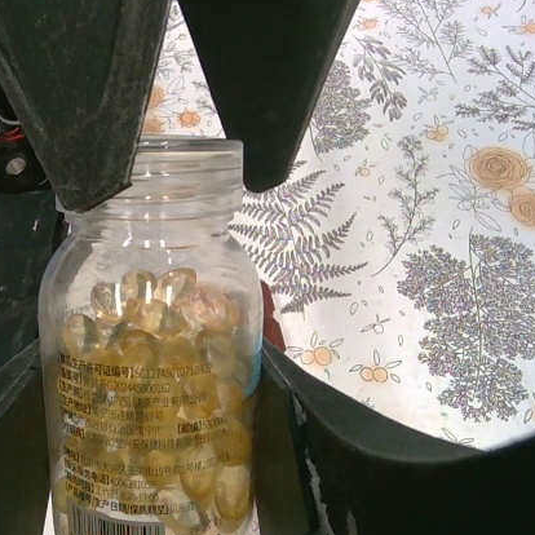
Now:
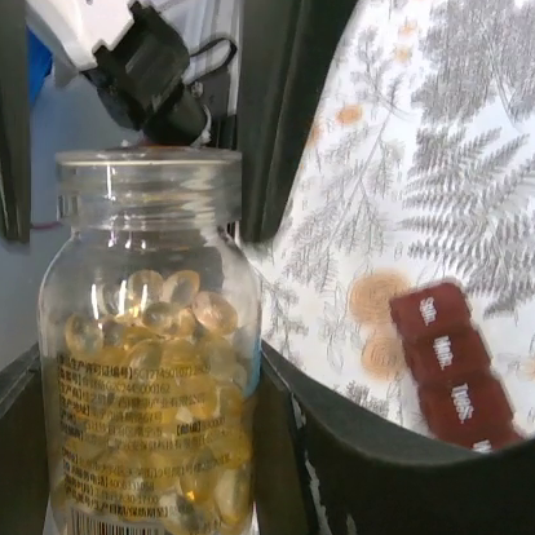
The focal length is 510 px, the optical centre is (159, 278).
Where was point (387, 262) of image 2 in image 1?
hidden
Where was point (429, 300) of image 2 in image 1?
hidden
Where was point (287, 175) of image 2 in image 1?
moved
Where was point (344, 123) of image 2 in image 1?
[184, 125]
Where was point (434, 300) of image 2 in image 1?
hidden
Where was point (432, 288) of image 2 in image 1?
hidden
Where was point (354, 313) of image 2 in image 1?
hidden
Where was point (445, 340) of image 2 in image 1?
hidden
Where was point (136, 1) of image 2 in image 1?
out of view
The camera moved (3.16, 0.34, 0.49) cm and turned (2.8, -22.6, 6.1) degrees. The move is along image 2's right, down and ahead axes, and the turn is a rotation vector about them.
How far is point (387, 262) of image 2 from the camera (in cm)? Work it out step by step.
In image 1: hidden, so can't triangulate
Depth: about 34.1 cm
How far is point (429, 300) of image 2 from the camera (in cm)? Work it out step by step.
In image 1: hidden, so can't triangulate
Depth: about 28.9 cm
